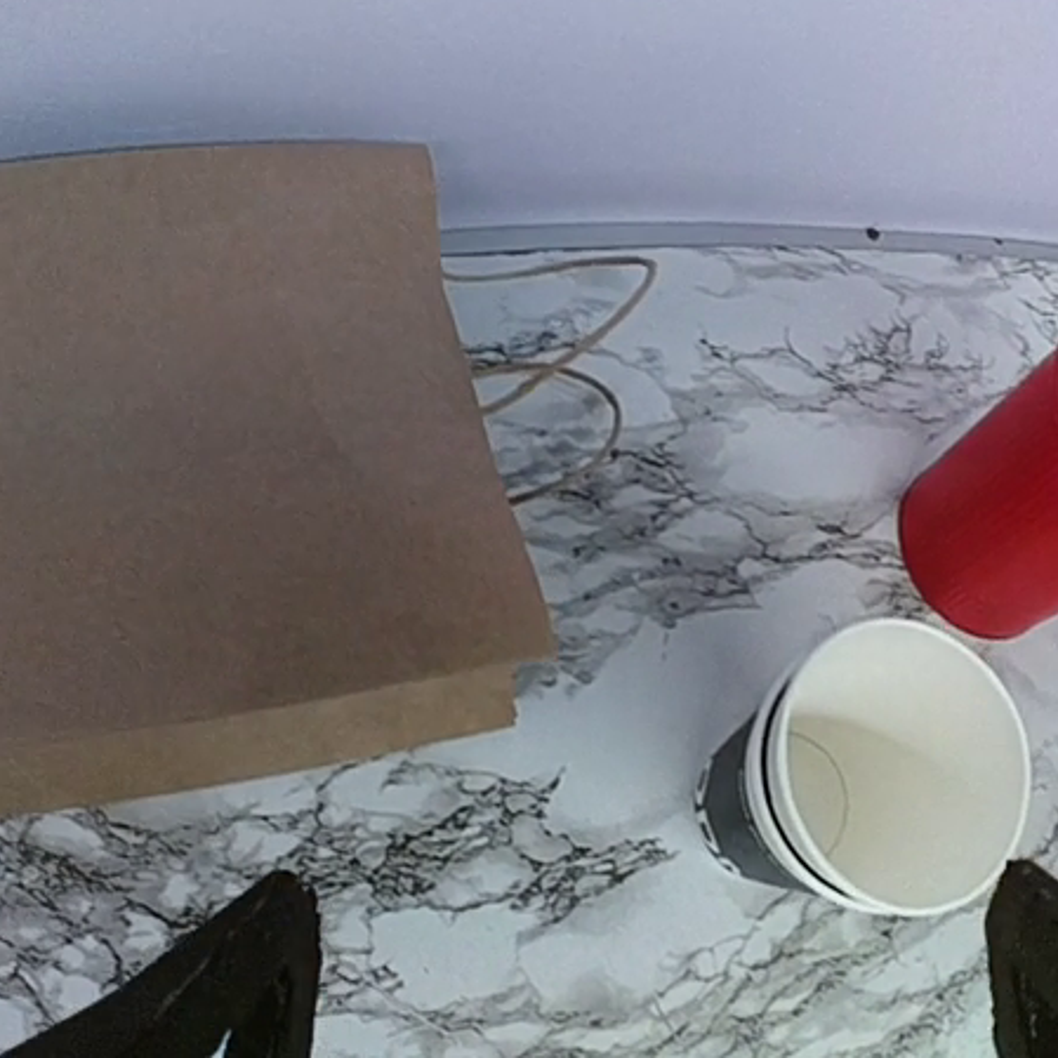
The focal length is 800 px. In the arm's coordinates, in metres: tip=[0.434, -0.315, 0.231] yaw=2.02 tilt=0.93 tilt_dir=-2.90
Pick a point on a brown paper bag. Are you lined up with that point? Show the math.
Brown paper bag: at (196, 533)
Where the gripper would land if it went straight down: (506, 896)
Error right in the picture: about -0.105 m
Error up in the picture: about 0.094 m
Picture right, in the arm's axes = (cos(yaw), sin(yaw)) = (cos(2.02), sin(2.02)) = (-0.434, 0.901)
Picture up, in the arm's axes = (-sin(yaw), cos(yaw)) = (-0.901, -0.434)
Move = error right * picture right + error up * picture up = -0.105 * (-0.434, 0.901) + 0.094 * (-0.901, -0.434) = (-0.039, -0.135) m
New position = tip + move = (0.434, -0.315) + (-0.039, -0.135) = (0.395, -0.450) m
Length of the move = sqrt((-0.039)^2 + (-0.135)^2) = 0.141 m
Lined up (within 0.02 m)? 0.141 >= 0.02, so no
